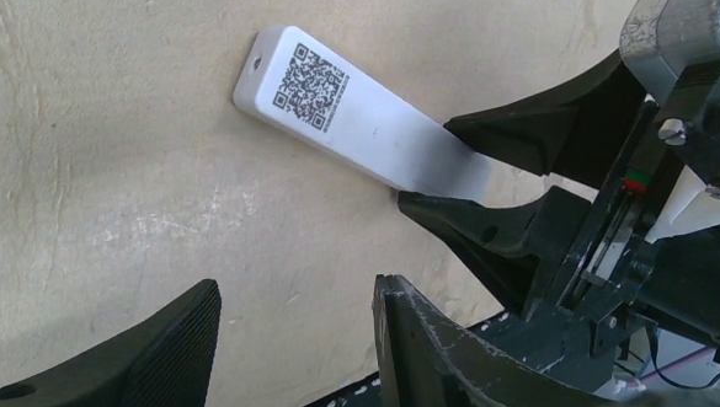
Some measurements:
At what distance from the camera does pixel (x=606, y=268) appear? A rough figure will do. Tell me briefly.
The distance from the camera to pixel (x=606, y=268) is 15 cm.

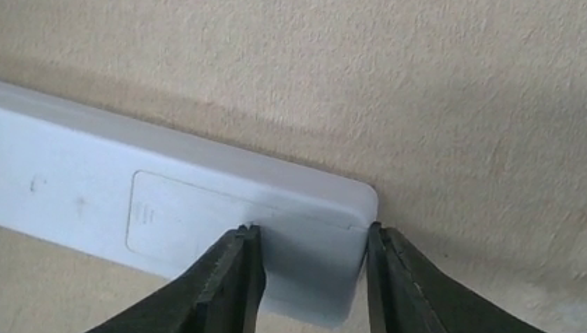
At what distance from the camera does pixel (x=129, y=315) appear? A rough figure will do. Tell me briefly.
The distance from the camera to pixel (x=129, y=315) is 9 cm.

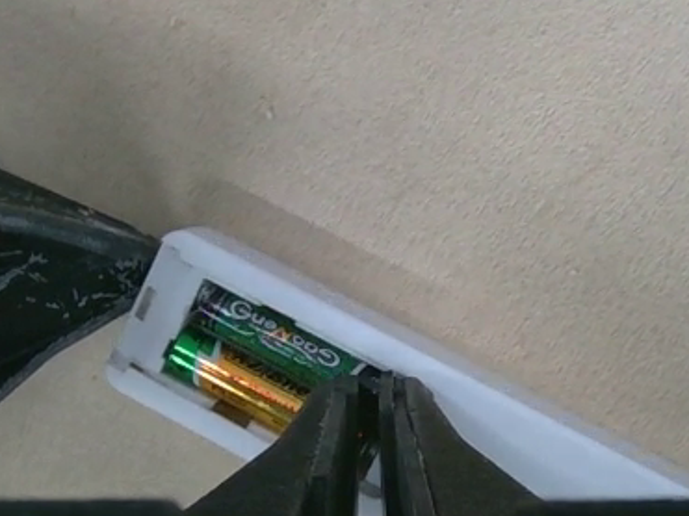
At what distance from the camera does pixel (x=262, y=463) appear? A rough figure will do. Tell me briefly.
The distance from the camera to pixel (x=262, y=463) is 10 cm.

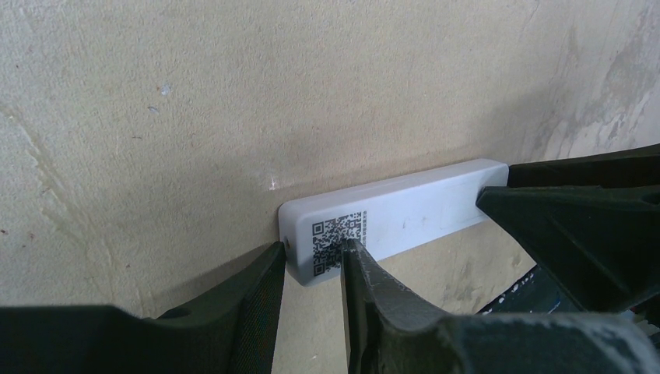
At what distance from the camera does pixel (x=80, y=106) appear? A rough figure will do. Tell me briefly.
The distance from the camera to pixel (x=80, y=106) is 10 cm.

